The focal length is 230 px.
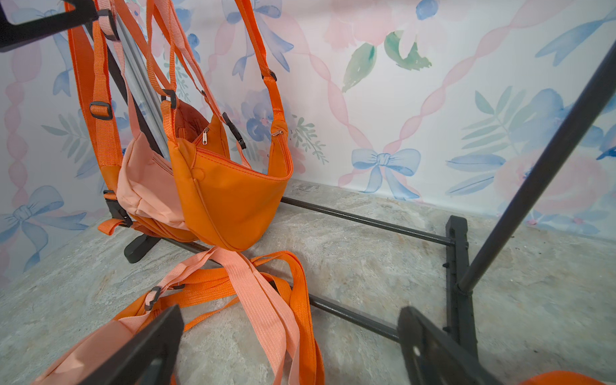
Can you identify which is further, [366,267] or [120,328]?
[366,267]

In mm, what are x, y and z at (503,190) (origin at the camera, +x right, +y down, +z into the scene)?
(379, -3, 463)

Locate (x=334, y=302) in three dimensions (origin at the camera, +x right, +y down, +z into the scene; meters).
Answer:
(0.040, 0.162, 0.361)

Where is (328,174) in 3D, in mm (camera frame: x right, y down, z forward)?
(51, -43, 595)

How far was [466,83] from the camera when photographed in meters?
0.396

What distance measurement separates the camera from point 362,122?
493 mm

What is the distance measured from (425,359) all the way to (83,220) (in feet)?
2.676

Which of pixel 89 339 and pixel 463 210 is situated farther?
pixel 463 210

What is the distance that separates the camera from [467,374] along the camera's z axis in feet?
0.204

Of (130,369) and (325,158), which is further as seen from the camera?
(325,158)

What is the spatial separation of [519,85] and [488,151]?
10.6 centimetres

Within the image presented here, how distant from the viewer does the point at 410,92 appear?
17.01 inches

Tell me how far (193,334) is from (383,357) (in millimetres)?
274

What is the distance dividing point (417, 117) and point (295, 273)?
35.8cm

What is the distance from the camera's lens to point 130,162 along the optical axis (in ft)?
0.983

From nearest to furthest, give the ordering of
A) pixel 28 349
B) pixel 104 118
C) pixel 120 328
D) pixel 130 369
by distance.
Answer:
1. pixel 130 369
2. pixel 120 328
3. pixel 104 118
4. pixel 28 349

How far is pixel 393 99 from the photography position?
44.7 centimetres

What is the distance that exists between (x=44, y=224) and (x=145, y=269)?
33.4 cm

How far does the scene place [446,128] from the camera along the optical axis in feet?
1.451

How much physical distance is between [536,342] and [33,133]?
3.165 ft

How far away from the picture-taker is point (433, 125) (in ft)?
1.467

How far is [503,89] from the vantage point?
0.383m

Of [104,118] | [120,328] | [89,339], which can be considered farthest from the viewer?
[104,118]
